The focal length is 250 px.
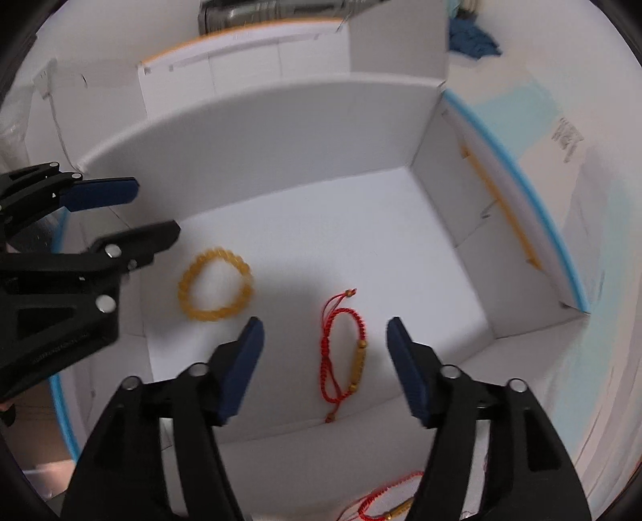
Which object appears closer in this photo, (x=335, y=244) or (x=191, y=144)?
(x=191, y=144)

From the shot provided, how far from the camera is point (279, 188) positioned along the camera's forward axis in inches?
9.82

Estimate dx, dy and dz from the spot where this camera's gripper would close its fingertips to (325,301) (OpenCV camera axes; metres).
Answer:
(-0.003, -0.001, 0.083)

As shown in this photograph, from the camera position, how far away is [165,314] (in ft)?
0.637

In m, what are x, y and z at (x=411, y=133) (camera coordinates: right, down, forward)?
(0.089, -0.136, 0.227)

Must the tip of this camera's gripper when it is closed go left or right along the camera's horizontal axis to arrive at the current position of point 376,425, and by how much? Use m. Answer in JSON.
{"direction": "right", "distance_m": 0.032}

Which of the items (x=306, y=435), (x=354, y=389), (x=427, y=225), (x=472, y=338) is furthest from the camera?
(x=427, y=225)

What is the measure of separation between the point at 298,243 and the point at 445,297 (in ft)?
0.498

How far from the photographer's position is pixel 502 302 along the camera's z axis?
18.9 centimetres

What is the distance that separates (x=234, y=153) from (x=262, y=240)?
0.086 metres

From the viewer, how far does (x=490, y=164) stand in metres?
0.161

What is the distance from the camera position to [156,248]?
101mm

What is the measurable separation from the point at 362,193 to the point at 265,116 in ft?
0.438

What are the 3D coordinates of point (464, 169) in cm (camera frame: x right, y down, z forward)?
(12.7, -8.5, 19.2)

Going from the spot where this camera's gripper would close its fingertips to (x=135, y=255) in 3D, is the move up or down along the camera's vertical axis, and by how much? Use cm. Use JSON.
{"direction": "up", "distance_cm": 3.9}

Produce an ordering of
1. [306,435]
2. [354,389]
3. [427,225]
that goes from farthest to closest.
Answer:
[427,225] > [354,389] > [306,435]

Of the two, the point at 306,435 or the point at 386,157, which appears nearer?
the point at 306,435

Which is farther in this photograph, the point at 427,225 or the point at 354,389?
the point at 427,225

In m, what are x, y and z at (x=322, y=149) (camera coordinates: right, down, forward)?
(-0.005, -0.106, 0.219)

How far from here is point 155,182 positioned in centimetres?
17.4

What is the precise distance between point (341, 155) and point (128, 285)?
24.4 centimetres

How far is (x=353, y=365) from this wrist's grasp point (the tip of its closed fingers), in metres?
0.084

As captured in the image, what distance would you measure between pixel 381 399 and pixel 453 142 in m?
0.242

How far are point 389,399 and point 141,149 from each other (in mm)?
290

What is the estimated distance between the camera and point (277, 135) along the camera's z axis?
0.188m

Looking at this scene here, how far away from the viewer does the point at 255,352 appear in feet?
0.328

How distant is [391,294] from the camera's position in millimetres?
219
